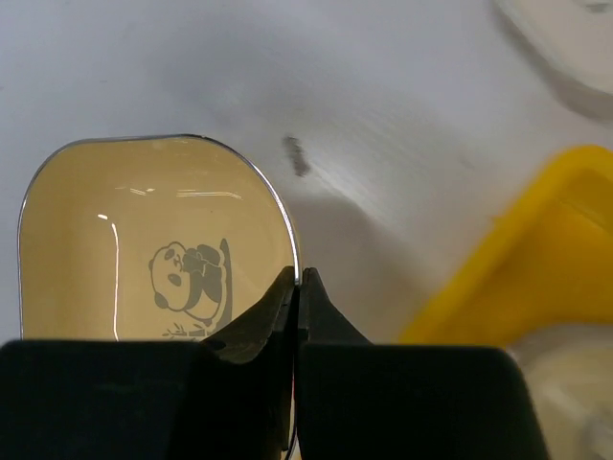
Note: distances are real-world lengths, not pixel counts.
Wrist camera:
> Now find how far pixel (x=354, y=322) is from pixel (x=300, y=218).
Approximately 83 millimetres.
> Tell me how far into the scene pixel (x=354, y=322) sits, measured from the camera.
Estimated at 262 millimetres.
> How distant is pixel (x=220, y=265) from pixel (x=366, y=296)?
I get 122 millimetres.
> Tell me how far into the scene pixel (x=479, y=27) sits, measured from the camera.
Maybe 243 millimetres.
